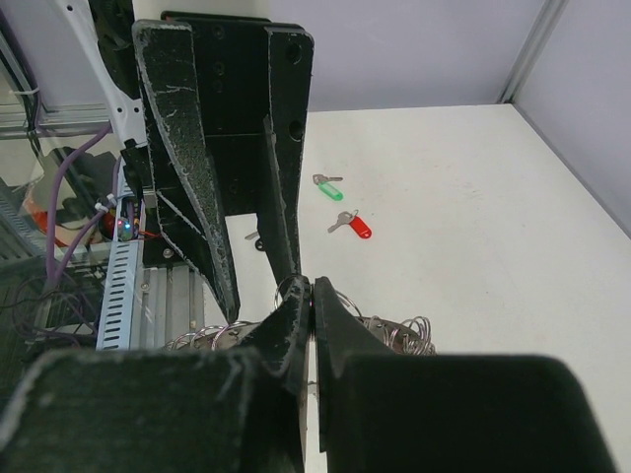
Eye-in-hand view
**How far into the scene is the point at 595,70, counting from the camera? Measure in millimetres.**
Relative to the camera, the point at 595,70 sits at a depth of 709 millimetres.

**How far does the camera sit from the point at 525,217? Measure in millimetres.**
From the lens, the point at 525,217 is about 658 millimetres away.

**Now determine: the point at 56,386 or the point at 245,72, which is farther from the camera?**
Comparing the point at 56,386 with the point at 245,72, the object at greater depth is the point at 245,72.

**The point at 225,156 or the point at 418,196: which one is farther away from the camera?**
When the point at 225,156 and the point at 418,196 are compared by camera distance, the farther is the point at 418,196.

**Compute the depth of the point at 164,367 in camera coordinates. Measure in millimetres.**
The distance between the lens and the point at 164,367 is 33 millimetres.

